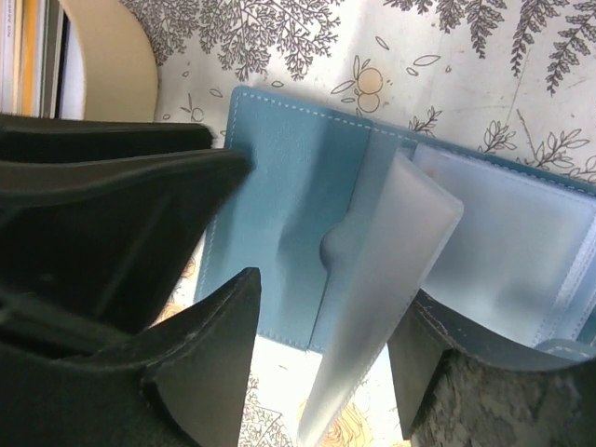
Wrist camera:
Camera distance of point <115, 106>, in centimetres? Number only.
17.7
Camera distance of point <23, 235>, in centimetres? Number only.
10.7
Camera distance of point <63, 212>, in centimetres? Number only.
11.3
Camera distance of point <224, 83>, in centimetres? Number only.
18.4
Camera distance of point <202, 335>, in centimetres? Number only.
8.5
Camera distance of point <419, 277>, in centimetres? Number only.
10.2
